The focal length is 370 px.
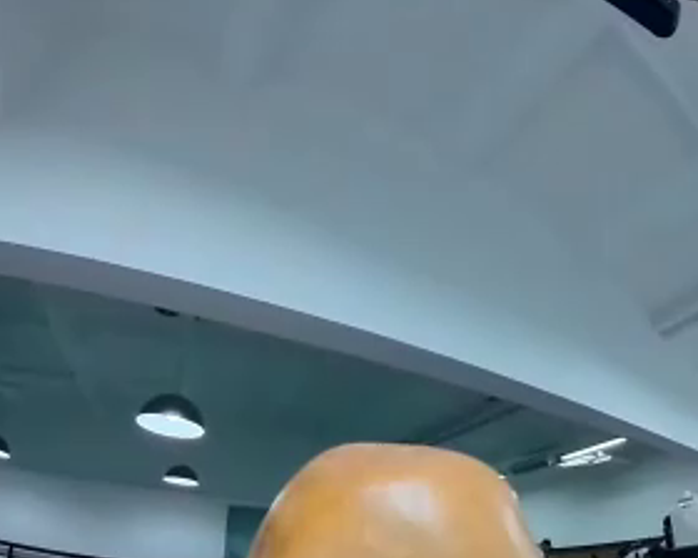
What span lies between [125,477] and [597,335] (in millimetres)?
6861

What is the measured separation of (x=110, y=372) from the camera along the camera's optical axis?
448.5 cm

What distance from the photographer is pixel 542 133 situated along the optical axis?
2527 millimetres

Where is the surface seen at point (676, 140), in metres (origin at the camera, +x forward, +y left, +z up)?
(2.263, -2.266, 1.196)

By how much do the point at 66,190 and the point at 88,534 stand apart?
20.427 ft

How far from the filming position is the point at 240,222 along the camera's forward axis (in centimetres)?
166.7

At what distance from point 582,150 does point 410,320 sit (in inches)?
78.54

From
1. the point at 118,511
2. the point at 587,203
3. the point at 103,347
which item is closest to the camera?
the point at 587,203

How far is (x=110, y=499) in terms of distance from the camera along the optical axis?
5115 mm

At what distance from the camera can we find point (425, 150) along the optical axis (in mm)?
2789

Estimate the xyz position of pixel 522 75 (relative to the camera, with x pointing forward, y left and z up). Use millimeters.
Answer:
(2312, -1041, 1362)

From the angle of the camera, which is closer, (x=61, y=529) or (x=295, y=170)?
(x=295, y=170)

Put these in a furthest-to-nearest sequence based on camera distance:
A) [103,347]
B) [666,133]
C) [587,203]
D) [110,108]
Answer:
[103,347] → [587,203] → [666,133] → [110,108]

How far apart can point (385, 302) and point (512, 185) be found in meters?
1.76

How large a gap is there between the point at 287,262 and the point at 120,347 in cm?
359.1

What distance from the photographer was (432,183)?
2.57 meters

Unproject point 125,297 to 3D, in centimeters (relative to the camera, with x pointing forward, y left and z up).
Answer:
(139.9, 85.7, -2.9)

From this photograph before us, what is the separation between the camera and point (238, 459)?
6250mm

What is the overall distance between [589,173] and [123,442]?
7.17 meters

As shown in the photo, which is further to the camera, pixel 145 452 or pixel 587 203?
pixel 145 452

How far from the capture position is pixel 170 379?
4.64 metres

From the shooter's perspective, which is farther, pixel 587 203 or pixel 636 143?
pixel 587 203

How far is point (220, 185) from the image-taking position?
1.78 meters
